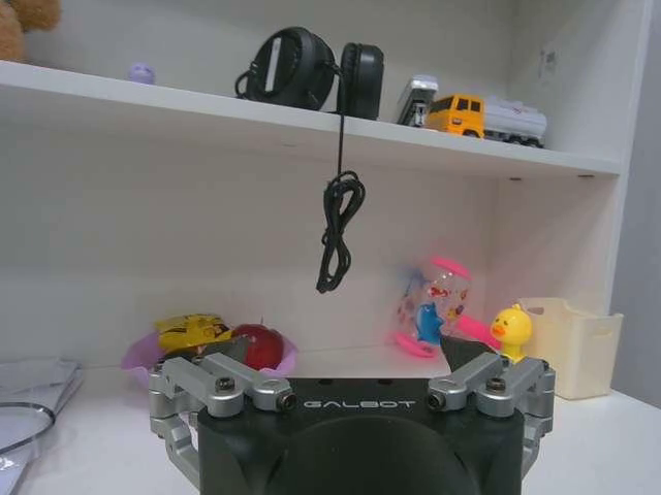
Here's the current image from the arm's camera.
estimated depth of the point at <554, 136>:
24.2 in
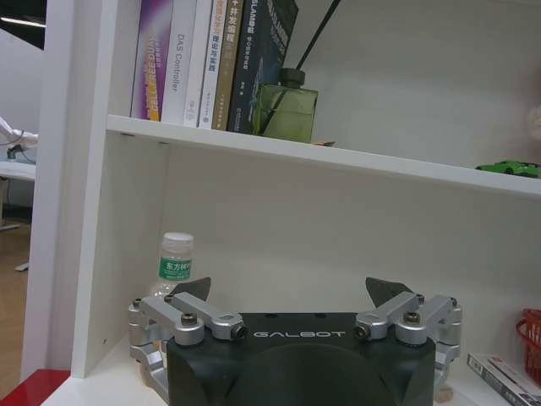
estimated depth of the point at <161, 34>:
15.2 in
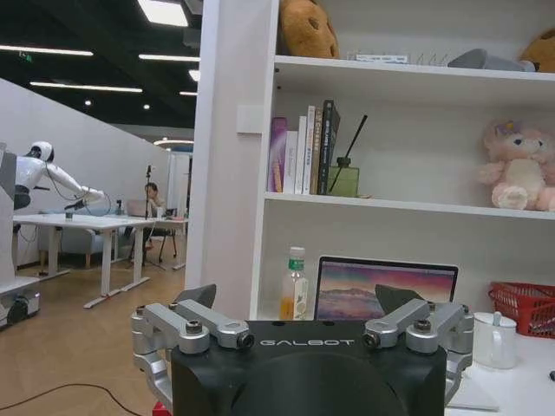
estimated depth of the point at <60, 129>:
144.3 in
